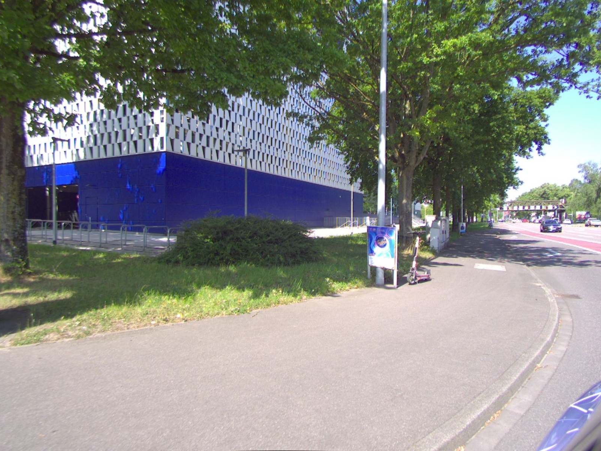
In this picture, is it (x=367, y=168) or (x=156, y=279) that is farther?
(x=367, y=168)

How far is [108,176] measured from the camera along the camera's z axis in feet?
77.2

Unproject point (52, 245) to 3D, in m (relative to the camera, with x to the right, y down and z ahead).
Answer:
(-9.00, 0.71, 13.10)

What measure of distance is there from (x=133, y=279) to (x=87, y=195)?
20363 mm

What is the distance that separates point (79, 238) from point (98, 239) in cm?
111

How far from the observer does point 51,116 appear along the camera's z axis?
7.34 meters

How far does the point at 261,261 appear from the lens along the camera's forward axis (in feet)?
34.0

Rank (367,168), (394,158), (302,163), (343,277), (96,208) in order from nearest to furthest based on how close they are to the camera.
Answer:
(343,277), (394,158), (367,168), (96,208), (302,163)

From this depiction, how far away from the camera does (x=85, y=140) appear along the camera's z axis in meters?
24.4

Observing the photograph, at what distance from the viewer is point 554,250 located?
19.5 metres

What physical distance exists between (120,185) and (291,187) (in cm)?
1670

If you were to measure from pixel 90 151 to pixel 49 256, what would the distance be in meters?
16.7

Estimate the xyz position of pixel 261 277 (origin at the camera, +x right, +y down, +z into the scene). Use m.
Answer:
(-0.81, 1.04, 7.72)

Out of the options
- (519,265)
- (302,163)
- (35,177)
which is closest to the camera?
(519,265)

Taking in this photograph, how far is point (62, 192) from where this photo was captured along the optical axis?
38377 millimetres

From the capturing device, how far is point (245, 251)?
34.4ft

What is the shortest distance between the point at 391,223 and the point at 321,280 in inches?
81.5

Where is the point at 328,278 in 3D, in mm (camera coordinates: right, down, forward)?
(573, 1073, 7859)

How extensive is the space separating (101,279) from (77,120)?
320 cm

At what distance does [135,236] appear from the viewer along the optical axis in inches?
786

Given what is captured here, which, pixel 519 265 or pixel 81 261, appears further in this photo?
pixel 519 265

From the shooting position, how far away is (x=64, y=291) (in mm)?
6303

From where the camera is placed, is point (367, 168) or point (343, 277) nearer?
point (343, 277)
